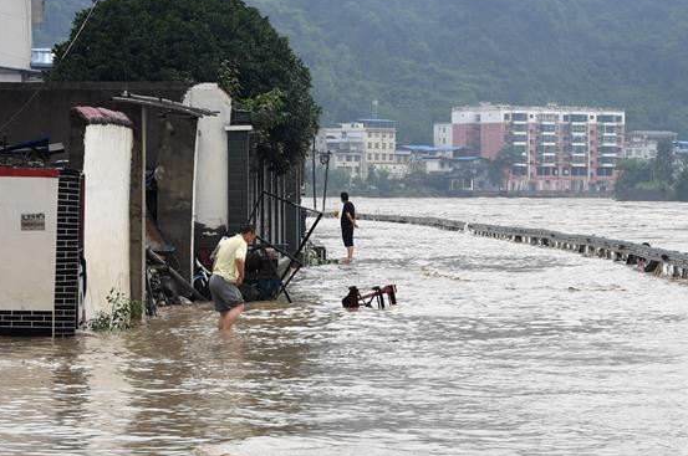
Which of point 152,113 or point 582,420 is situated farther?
point 152,113

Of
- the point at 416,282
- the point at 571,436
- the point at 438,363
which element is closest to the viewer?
the point at 571,436

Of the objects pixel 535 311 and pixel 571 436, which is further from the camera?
pixel 535 311

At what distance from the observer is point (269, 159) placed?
3861 centimetres

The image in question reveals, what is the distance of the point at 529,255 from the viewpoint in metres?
47.8

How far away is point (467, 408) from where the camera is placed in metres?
13.7

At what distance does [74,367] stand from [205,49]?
113ft

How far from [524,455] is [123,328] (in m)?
10.9

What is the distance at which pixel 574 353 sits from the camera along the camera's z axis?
18.7 m

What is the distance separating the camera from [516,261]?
43.8m

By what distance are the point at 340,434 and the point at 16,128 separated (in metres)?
17.5

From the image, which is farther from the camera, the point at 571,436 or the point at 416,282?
the point at 416,282

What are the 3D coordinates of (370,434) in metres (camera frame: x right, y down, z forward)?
(0.21, 1.62, 11.99)

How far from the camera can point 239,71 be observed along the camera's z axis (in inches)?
1847

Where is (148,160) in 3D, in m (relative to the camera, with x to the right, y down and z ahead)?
(-3.52, -1.21, 27.34)

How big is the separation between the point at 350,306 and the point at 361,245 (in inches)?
1267

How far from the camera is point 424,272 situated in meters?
37.7

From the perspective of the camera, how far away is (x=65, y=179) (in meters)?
19.2

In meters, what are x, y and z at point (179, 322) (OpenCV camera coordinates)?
(-2.42, 1.39, 22.41)

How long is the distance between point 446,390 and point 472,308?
37.3ft

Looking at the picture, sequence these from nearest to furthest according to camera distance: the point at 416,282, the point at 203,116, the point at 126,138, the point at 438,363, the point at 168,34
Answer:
the point at 438,363 < the point at 126,138 < the point at 203,116 < the point at 416,282 < the point at 168,34

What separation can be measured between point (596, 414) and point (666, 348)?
6.36 meters

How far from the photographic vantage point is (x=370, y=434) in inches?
472
